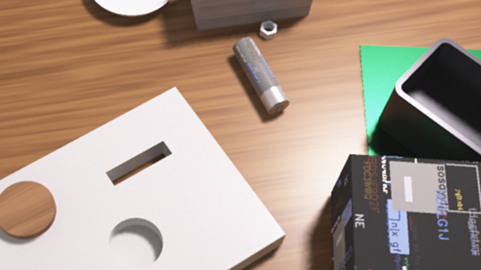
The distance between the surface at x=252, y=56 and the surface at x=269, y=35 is 0.036m.
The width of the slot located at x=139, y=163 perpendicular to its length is 0.013m.
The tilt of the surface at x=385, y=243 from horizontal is 0 degrees.
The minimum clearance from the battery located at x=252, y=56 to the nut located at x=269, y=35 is 0.015m.
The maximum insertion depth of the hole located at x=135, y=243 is 0.013m.
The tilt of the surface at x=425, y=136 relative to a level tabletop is 90 degrees.
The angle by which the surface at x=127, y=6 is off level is 0 degrees.
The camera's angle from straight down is 30 degrees.
